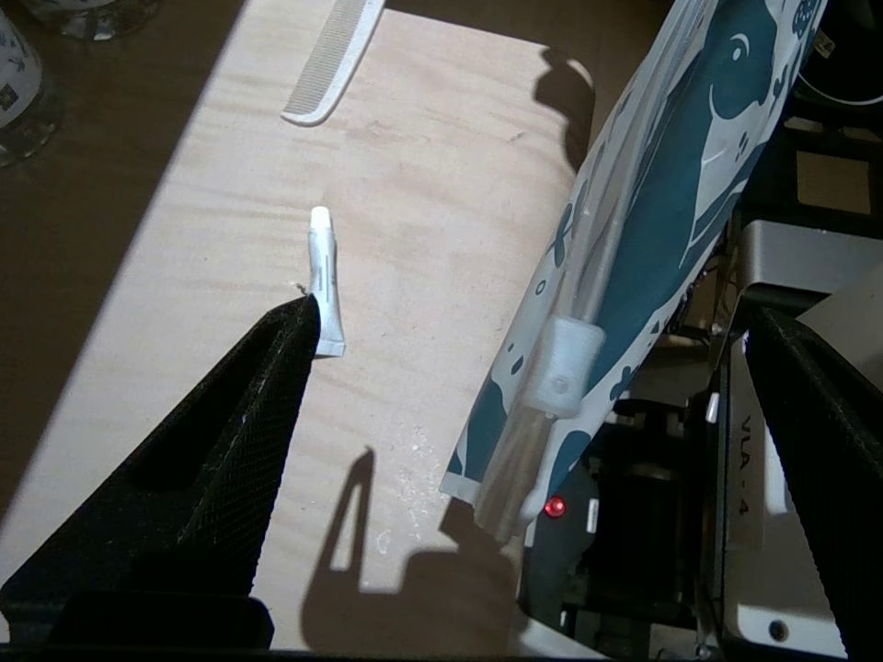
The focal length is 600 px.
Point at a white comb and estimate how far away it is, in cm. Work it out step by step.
Pixel: (312, 104)
Edges: (312, 49), (354, 69)
Apparent span = sqrt((354 - 312)^2 + (69 - 49)^2) = 47 px
Actual span: about 2.6 cm
Depth = focal length * actual span / apparent span = 600 * 2.6 / 47 = 33.2 cm
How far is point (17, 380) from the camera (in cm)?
25.5
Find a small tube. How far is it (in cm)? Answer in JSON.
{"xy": [324, 249], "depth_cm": 27.7}
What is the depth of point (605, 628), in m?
0.753
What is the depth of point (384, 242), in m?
0.295
